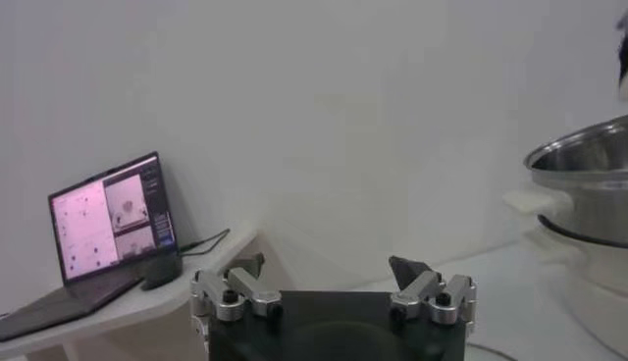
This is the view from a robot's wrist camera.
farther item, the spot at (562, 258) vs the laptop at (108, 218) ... laptop at (108, 218)
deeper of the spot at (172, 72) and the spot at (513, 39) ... spot at (172, 72)
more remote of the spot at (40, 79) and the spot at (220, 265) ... spot at (40, 79)
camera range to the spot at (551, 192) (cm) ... 34.0
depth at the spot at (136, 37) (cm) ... 74.4
